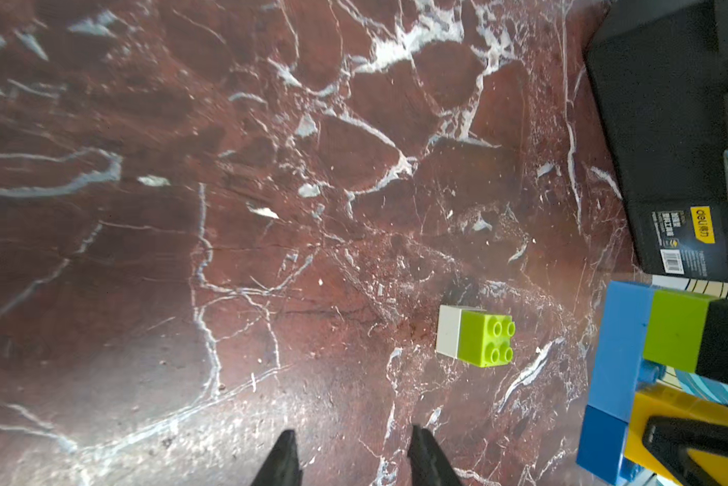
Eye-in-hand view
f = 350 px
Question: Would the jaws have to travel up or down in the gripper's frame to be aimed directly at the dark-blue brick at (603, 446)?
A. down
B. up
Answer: A

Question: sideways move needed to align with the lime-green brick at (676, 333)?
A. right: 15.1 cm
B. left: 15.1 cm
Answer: A

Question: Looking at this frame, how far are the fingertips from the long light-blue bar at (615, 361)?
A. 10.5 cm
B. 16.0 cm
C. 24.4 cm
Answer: B

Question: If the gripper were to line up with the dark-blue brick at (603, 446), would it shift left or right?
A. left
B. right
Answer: B

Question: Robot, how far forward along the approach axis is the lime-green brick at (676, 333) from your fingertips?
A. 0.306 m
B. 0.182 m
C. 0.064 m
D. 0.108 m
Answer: C

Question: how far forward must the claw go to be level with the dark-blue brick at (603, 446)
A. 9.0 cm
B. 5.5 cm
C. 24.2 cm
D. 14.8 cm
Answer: B

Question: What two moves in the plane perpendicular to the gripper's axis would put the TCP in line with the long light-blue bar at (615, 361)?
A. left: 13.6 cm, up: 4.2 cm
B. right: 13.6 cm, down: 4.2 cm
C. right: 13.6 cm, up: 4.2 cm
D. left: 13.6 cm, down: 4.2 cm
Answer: B

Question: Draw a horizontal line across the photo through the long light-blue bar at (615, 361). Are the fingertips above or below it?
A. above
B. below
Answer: B

